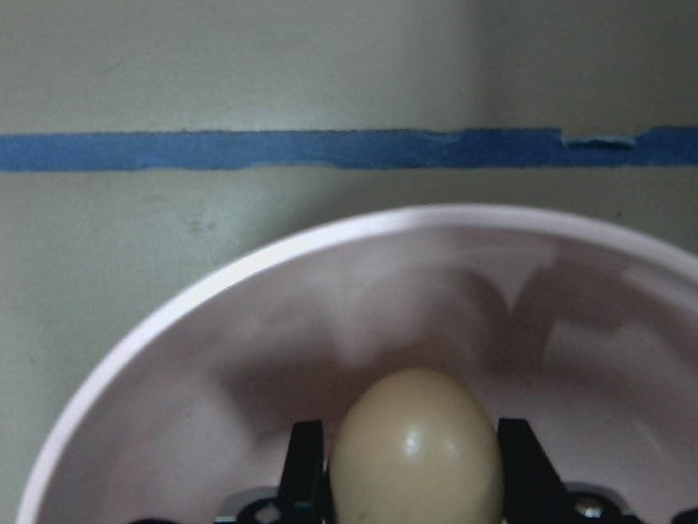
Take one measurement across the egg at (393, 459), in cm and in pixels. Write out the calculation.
True size: about 4.0 cm
Opposite edges: (329, 459), (499, 459)
Size in pixels = 499 - 329 = 170 px
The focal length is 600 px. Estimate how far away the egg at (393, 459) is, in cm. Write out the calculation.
Distance = focal length * true size / size in pixels = 600 * 4.0 / 170 = 14.1 cm
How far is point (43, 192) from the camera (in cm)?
15.9
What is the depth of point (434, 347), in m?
0.157
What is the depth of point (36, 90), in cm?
15.4
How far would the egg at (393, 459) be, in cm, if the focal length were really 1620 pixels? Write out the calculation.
Distance = focal length * true size / size in pixels = 1620 * 4.0 / 170 = 38.1 cm
